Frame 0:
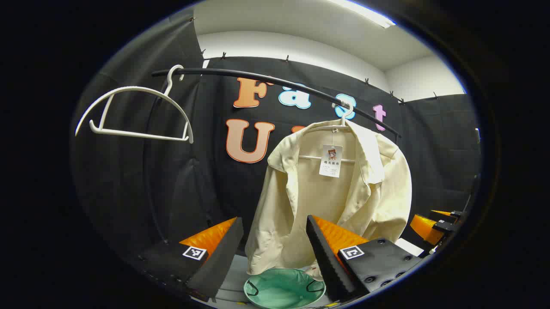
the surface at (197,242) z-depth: 0.073 m.
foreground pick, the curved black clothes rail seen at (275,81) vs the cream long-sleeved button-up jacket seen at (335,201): The curved black clothes rail.
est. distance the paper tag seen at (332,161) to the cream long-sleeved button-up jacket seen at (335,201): 0.117 m.
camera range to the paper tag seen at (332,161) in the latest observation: 0.317 m.
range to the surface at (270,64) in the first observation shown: 0.918 m.
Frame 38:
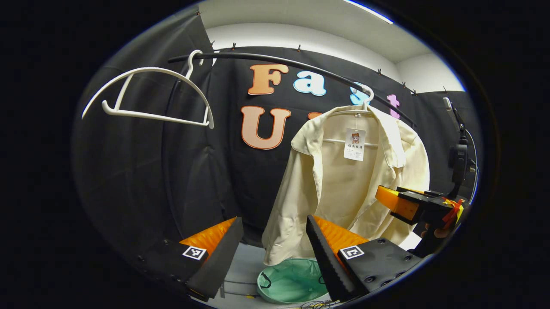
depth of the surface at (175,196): 0.598 m.
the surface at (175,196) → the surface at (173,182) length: 0.098 m.
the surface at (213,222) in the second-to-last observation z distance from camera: 0.931 m.
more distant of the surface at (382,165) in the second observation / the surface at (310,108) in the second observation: The surface at (310,108) in the second observation.
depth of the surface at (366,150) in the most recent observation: 0.284 m.
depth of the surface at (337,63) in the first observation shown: 0.911 m.
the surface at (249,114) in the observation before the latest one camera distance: 0.892 m.
